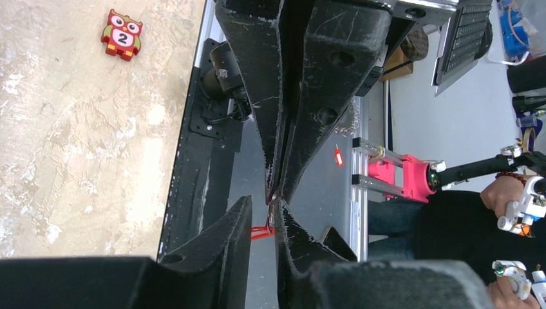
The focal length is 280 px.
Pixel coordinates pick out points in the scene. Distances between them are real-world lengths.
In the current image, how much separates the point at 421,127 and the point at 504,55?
2.566 ft

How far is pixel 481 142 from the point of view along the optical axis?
2.06 meters

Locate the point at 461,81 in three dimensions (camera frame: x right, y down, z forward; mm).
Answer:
(1522, -622, 2258)

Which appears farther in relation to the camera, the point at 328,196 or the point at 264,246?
the point at 328,196

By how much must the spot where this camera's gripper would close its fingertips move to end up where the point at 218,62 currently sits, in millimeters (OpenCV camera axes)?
(-84, -172, 285)

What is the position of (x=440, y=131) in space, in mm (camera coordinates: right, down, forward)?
(1369, -211, 2300)

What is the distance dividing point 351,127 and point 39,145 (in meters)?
0.73

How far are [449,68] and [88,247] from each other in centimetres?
68.4

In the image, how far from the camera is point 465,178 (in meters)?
0.90

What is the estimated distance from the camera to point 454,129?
221.5 cm

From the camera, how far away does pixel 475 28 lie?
0.60m

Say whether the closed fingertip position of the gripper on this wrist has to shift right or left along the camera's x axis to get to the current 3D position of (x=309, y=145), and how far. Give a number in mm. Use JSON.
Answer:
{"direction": "right", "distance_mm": 23}

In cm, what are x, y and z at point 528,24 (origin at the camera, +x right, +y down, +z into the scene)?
(205.3, -108.5, 224.5)

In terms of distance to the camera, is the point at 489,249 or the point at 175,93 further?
the point at 489,249

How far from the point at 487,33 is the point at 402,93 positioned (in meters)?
2.08

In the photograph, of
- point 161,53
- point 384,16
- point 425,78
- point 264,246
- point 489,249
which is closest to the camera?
point 384,16

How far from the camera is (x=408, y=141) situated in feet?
8.24

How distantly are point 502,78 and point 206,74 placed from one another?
2.43 meters

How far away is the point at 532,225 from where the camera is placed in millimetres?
733

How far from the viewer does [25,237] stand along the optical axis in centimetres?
34.7

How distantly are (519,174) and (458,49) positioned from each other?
1.791 ft

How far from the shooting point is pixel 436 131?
2.33 meters

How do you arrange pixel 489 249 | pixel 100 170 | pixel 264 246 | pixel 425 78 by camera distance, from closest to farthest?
pixel 100 170, pixel 264 246, pixel 489 249, pixel 425 78

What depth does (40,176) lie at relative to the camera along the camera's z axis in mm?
364

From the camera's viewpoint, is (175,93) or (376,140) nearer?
(175,93)

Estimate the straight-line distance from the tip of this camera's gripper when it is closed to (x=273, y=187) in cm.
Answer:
1.1

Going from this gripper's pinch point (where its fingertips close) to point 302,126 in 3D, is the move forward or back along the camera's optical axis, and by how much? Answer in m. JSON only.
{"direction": "back", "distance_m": 0.029}
